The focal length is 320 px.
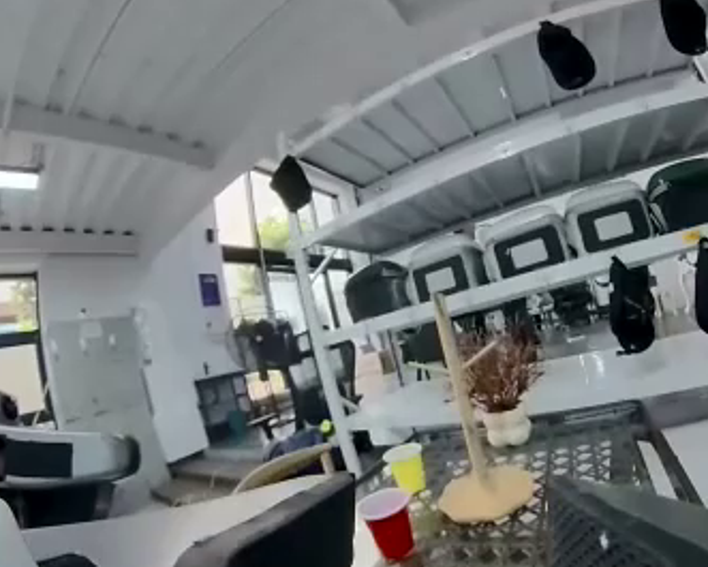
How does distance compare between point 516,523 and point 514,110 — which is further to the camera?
point 514,110

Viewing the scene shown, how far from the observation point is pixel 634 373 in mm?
736

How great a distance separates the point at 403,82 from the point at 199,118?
1969 mm

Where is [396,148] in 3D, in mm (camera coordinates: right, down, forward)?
(193, -684, 1595)

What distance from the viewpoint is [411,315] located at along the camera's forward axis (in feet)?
3.554

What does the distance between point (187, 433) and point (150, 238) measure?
229.5 cm

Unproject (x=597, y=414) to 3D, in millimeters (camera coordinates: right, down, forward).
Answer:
(539, 292, 554)

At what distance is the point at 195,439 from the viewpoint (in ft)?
11.575

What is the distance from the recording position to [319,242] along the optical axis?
1.415 meters

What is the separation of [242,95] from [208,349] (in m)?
3.102

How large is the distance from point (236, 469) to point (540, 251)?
3014 mm

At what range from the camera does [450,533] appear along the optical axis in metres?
0.365

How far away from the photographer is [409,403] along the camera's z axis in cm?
129.8

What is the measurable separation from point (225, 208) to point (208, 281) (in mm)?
1294

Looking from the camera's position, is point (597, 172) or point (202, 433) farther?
point (202, 433)

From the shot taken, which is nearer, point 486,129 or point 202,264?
point 486,129

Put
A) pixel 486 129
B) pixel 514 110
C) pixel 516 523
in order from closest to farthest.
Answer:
pixel 516 523
pixel 514 110
pixel 486 129

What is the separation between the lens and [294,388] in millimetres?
2050

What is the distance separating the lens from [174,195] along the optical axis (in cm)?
327.4

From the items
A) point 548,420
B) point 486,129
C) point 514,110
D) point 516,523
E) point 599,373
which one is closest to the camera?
point 516,523

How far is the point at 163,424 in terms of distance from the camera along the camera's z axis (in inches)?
130.62

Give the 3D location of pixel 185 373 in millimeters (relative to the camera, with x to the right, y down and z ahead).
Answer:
(-2088, 1028, 3814)

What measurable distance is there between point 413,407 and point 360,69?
6.875 ft
